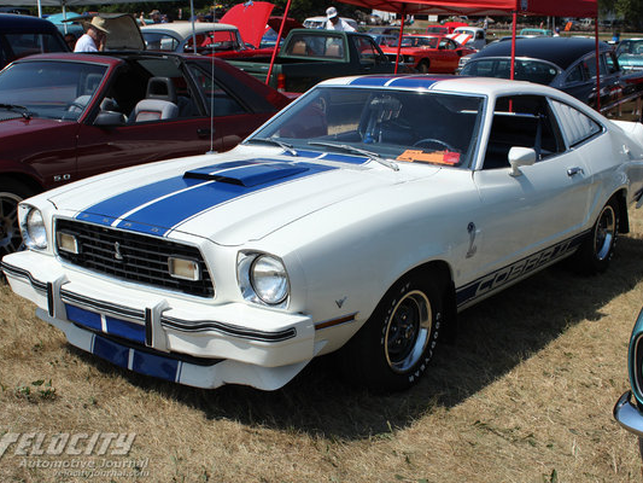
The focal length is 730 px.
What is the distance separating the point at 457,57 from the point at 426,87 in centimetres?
1814

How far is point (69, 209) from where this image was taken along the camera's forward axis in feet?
11.3

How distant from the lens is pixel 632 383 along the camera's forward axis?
247cm

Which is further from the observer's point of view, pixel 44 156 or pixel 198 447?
pixel 44 156

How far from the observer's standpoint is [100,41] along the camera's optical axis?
9.27 m

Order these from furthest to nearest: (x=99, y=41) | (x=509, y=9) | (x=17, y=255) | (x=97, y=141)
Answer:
(x=99, y=41), (x=509, y=9), (x=97, y=141), (x=17, y=255)

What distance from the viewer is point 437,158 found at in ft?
13.0

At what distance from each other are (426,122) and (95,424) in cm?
235

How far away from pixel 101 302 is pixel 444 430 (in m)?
1.59

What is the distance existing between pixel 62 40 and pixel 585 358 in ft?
22.2

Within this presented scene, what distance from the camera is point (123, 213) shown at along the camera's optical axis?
10.7ft

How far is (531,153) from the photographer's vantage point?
156 inches

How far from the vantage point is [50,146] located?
5.03m

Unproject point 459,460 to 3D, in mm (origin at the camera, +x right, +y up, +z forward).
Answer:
(564, -899, 3011)

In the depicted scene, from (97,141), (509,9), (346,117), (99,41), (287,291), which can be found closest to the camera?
(287,291)

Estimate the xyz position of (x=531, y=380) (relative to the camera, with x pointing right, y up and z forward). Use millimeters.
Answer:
(1066, -707, 3727)

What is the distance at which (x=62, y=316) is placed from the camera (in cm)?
332

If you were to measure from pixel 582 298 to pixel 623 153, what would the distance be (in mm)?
1164

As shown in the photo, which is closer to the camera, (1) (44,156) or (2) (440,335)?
(2) (440,335)

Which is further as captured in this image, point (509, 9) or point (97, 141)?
point (509, 9)

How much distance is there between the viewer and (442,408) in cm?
337

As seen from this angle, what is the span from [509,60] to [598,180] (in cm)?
579

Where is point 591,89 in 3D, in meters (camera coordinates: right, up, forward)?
(3.70, 2.08, 10.07)
